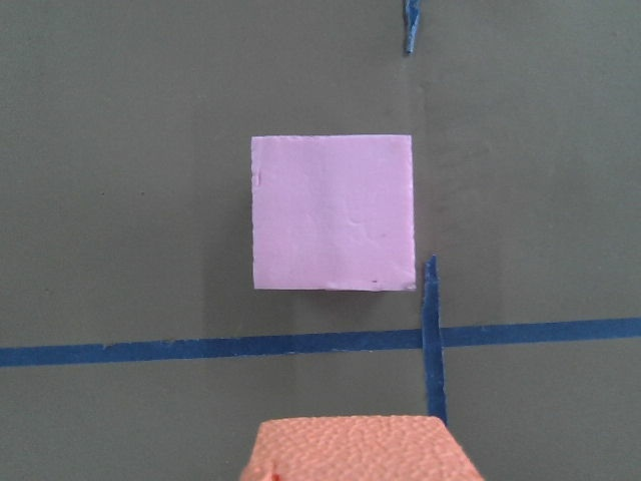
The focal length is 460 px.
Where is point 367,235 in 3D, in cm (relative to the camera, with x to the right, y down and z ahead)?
(1.8, -0.2, 17.8)

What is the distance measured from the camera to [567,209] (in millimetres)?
235

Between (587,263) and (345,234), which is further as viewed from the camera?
(587,263)

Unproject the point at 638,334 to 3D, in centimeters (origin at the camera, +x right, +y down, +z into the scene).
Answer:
(16.0, 4.6, 23.3)

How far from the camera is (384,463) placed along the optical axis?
0.109 metres

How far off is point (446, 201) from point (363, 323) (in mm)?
75

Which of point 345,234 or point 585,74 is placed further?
point 585,74

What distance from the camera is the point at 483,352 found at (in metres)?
0.235

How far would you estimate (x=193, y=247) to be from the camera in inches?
9.44

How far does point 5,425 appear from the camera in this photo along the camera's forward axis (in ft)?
0.785

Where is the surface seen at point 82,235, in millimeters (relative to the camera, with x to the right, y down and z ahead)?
(-123, -3, 241)

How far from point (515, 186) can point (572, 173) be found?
0.030 meters

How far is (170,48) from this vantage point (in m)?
0.242

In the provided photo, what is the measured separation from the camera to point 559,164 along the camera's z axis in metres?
0.236

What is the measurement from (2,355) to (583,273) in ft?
0.988

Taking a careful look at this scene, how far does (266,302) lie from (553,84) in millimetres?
184

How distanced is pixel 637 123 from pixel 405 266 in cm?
15.8

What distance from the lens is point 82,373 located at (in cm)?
23.9

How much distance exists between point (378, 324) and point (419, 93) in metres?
0.120

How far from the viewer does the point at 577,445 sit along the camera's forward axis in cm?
23.2

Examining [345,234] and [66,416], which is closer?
[345,234]
